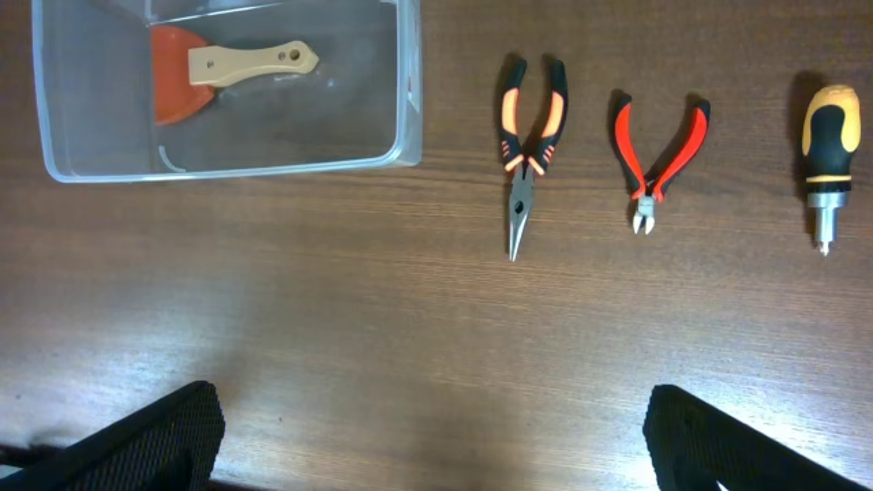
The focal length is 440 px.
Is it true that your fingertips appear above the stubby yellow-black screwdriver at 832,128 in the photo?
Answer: no
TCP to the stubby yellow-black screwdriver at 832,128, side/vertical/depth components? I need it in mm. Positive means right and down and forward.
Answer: [279, -17, 244]
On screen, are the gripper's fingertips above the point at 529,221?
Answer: no
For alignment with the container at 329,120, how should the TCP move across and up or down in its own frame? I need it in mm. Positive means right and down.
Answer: [-100, -4]
